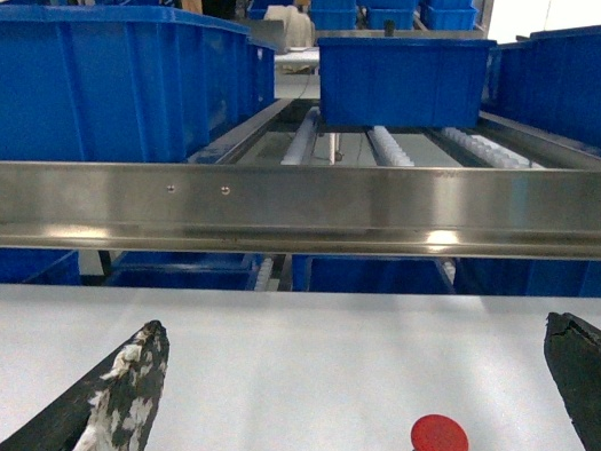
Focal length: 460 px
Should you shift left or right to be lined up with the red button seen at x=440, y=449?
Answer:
Right
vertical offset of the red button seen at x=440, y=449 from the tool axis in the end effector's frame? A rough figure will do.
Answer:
Down: 208 millimeters
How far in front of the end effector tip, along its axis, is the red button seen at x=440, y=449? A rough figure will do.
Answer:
110 millimeters
